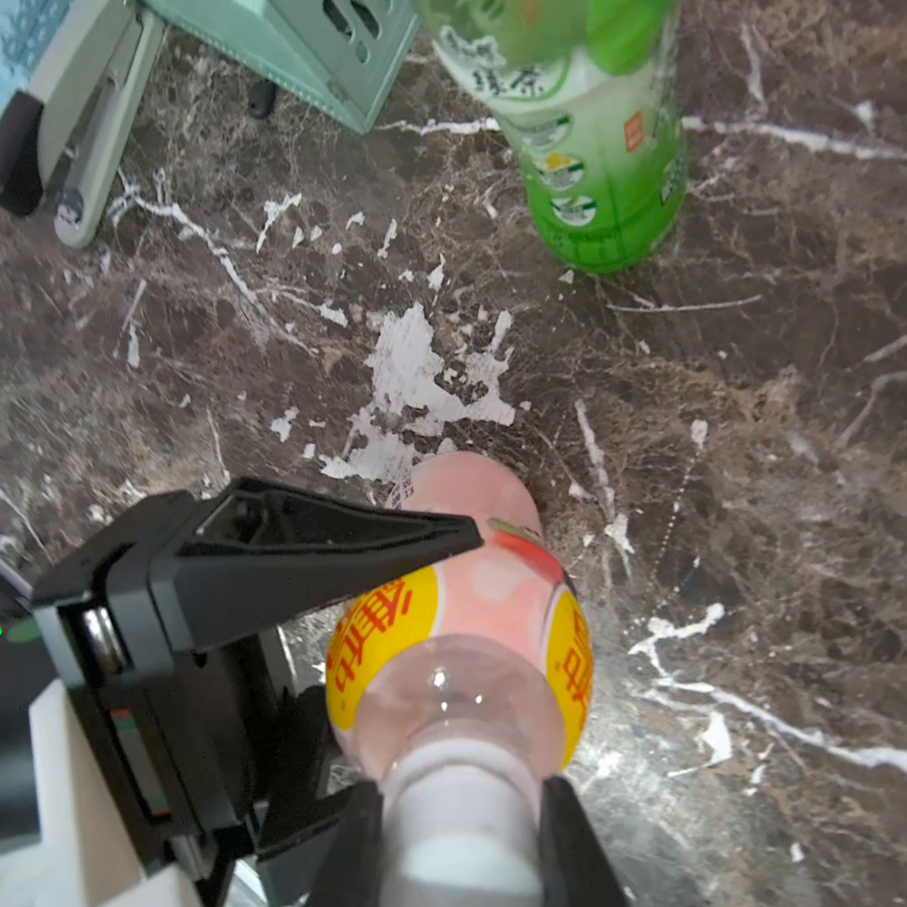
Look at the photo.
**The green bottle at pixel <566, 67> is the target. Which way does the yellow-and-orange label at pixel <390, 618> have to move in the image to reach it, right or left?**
Right.

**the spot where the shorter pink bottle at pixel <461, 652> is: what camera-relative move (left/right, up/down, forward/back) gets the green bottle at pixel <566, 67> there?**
25 mm left, 127 mm down, 7 mm back.

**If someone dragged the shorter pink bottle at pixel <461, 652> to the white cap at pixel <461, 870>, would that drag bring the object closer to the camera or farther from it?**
Closer.

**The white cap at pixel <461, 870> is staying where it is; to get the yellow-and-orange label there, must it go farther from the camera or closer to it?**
Closer.

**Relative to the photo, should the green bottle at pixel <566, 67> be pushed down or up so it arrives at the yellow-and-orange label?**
Down.

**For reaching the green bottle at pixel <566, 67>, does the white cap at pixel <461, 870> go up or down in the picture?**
Up.

